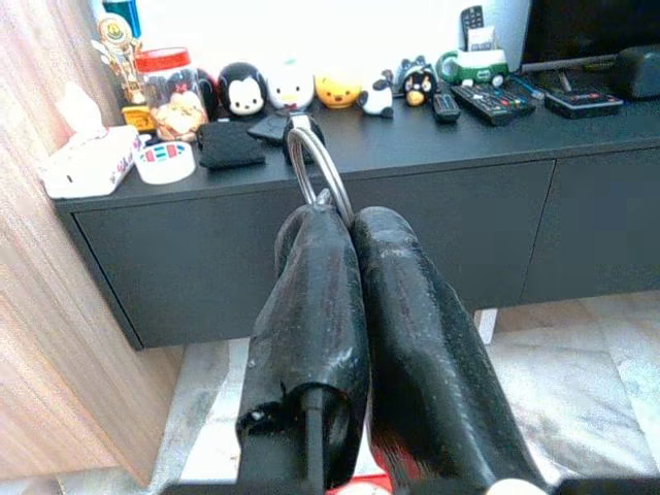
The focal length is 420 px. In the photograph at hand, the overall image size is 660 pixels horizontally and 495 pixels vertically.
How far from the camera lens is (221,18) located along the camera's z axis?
0.849 m

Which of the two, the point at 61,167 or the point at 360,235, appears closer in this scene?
the point at 360,235

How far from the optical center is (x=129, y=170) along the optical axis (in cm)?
67.8

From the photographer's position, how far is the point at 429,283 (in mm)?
65

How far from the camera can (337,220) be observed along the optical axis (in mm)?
83

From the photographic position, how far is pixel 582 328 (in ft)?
3.326

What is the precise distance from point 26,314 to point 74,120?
28.4 centimetres

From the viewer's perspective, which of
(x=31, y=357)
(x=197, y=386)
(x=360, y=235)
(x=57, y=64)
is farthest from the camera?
(x=197, y=386)

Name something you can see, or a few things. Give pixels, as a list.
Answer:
- key ring [308, 166]

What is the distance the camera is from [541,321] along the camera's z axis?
1.041 metres

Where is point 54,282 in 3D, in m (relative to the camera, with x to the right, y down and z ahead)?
(-0.401, 0.055, 0.608)

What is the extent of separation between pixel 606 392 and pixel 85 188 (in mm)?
1066

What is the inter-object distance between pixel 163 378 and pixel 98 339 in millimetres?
254

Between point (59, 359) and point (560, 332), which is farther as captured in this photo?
point (560, 332)

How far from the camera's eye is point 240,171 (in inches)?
25.79

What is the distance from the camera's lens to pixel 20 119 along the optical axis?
58.2 centimetres

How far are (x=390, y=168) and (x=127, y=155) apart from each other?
42.4cm

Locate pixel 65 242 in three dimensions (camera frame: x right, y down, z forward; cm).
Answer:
(-40.7, -0.3, 64.4)
